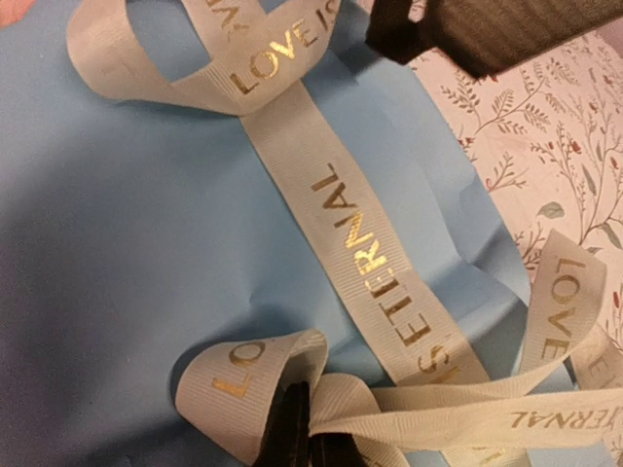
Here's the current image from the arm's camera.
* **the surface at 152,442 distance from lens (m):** 0.07
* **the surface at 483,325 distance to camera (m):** 0.09
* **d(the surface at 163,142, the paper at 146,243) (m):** 0.03
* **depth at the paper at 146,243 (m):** 0.09
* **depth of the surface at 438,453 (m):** 0.08
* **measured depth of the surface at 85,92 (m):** 0.09
